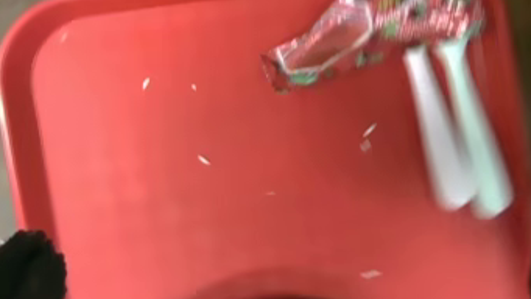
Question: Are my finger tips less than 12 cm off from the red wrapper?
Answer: Nope

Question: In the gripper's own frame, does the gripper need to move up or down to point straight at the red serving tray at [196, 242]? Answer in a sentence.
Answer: Shift down.

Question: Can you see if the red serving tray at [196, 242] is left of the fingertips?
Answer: Yep

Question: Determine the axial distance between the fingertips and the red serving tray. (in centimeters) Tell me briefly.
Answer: Approx. 15.5 cm.

